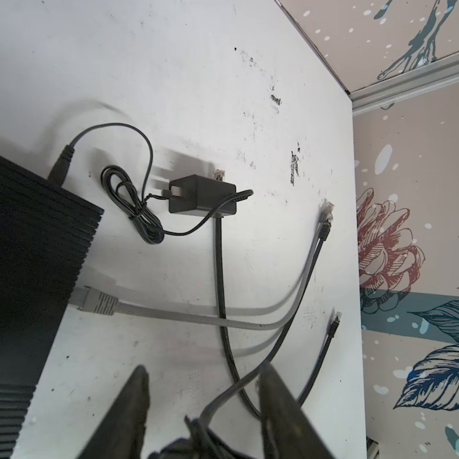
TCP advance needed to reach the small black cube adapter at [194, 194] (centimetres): 13.1
